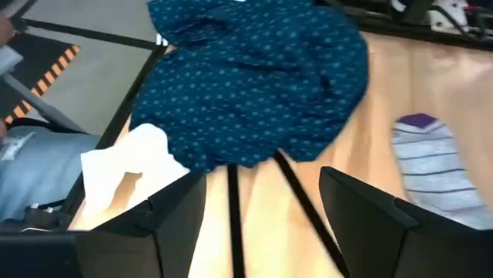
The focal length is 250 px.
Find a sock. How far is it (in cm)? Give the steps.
Pixel: (441, 188)
Edge pixels: (407, 192), (462, 165)
Apparent size = √((462 - 407)² + (192 - 165)²) = 61 px
Physical size ≈ 6.9 cm
Distance = focal length × physical size / apparent size = 250 × 6.9 / 61 = 28.3 cm
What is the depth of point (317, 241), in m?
0.264
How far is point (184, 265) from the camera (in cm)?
7.9
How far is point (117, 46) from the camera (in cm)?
149.4
